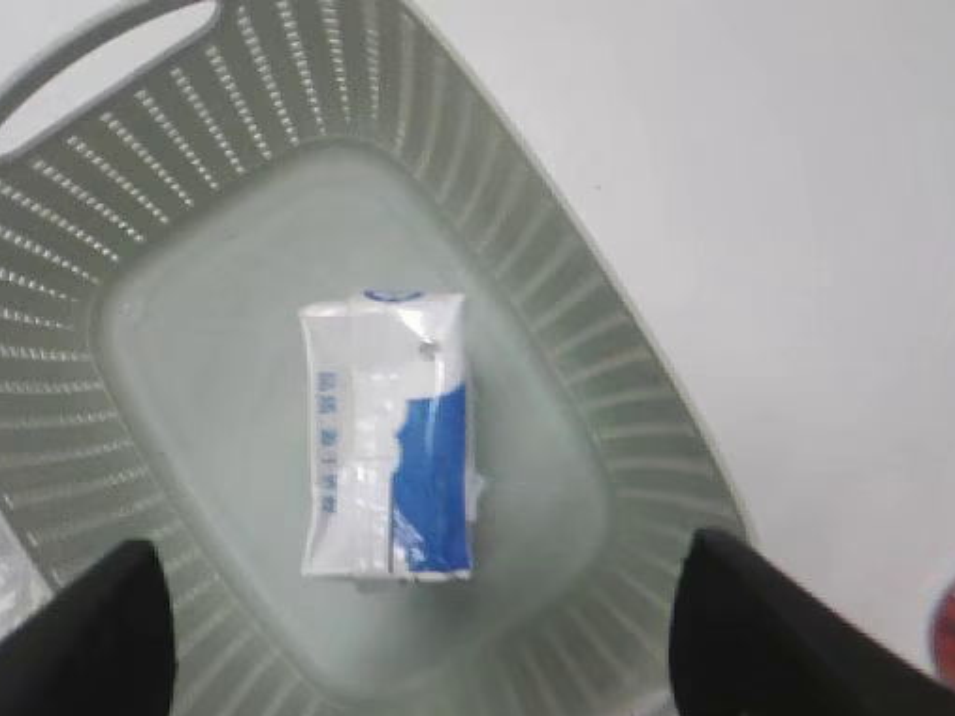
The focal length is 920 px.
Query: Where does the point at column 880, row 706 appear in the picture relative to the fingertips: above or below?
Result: The point at column 880, row 706 appears below the fingertips in the picture.
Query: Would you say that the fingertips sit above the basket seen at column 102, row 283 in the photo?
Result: No.
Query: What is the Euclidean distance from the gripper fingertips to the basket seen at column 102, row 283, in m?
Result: Distance is 0.241 m.
